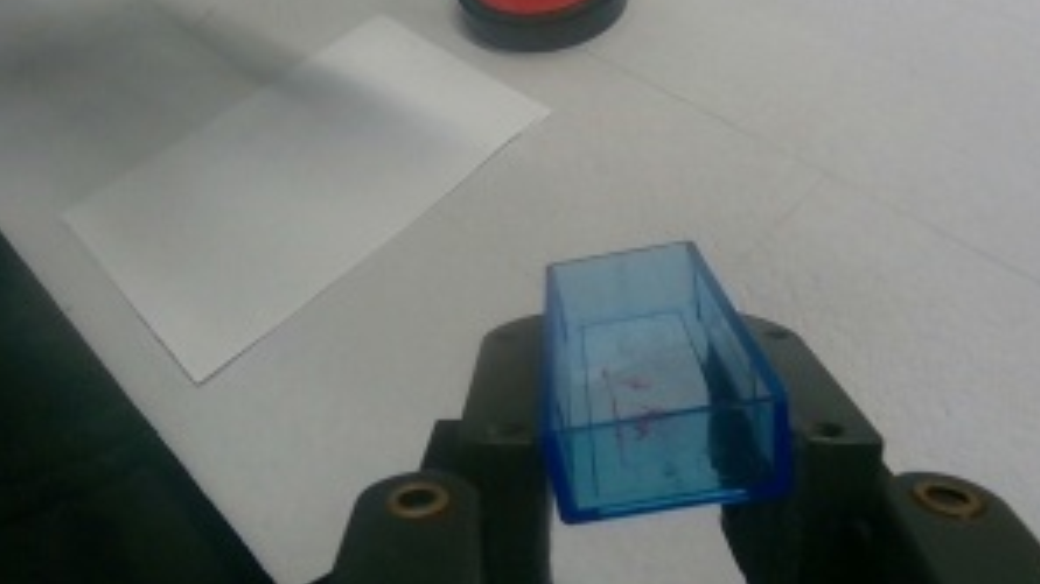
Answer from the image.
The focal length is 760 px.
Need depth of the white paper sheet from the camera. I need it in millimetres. approx. 257 mm
